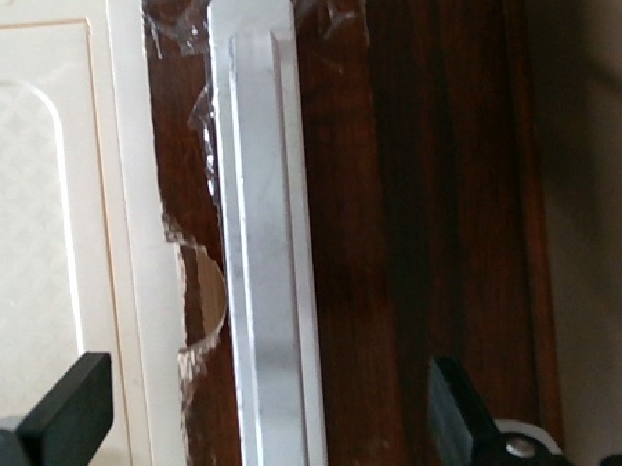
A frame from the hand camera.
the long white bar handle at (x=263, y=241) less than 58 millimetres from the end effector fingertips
yes

